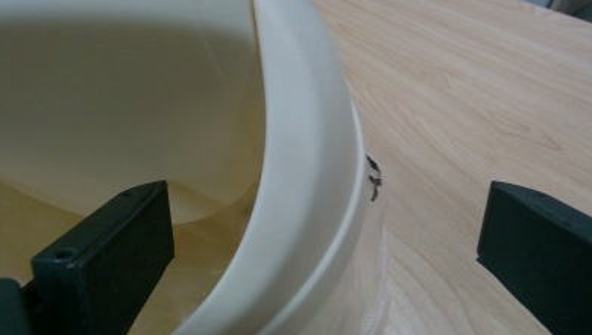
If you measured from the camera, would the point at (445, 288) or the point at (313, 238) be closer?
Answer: point at (313, 238)
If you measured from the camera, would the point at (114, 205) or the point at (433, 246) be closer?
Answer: point at (114, 205)
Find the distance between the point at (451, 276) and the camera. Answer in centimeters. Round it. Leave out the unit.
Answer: 20
